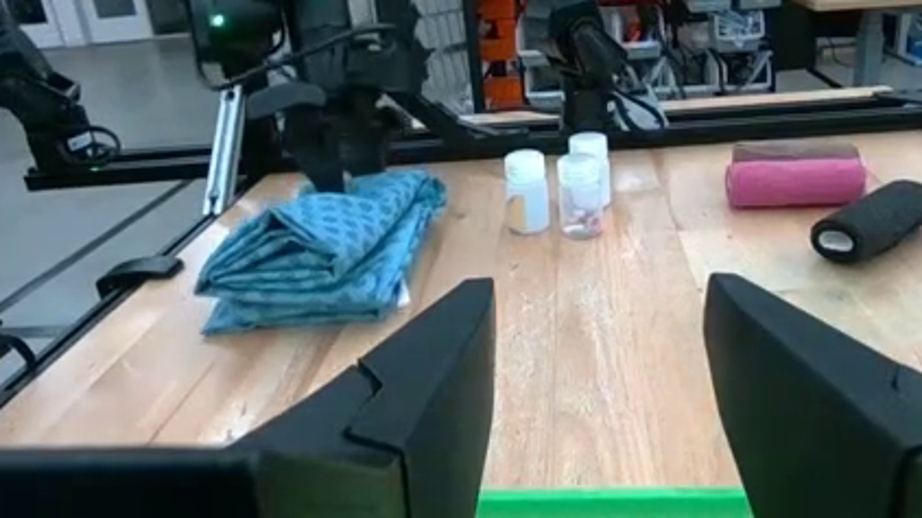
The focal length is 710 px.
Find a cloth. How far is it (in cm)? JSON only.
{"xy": [311, 265], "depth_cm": 46.5}
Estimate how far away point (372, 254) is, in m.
0.500
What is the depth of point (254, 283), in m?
0.456
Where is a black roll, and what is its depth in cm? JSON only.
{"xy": [864, 230], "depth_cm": 46.6}
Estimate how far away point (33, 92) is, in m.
0.742
